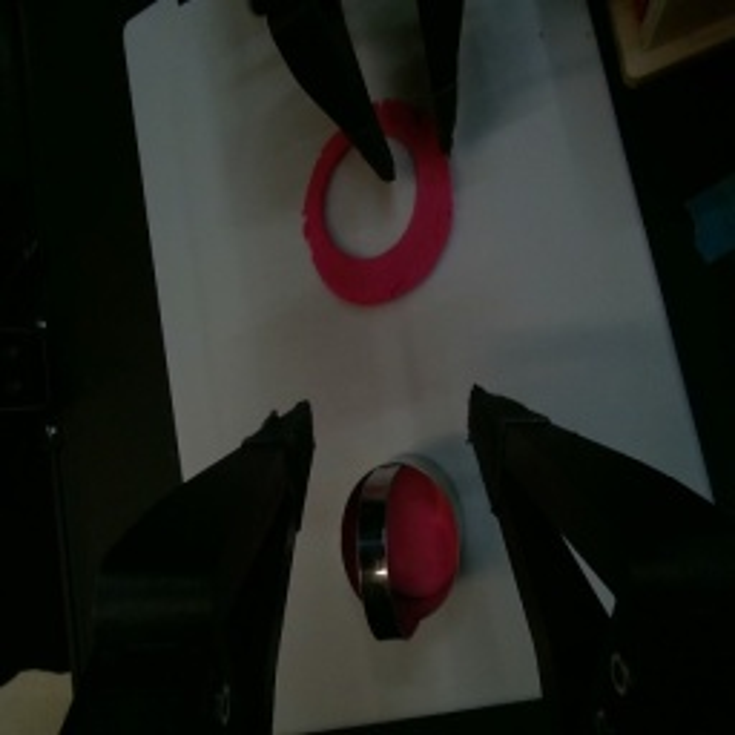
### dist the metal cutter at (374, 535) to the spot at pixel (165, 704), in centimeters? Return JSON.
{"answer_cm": 10.1}

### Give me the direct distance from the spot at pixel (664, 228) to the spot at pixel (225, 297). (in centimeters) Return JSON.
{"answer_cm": 22.1}

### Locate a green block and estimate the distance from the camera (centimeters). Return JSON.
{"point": null, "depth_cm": null}

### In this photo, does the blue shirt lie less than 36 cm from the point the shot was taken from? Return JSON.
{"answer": null}

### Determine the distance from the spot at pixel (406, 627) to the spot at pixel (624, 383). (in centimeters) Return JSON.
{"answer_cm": 12.0}

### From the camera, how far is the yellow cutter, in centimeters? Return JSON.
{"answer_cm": null}

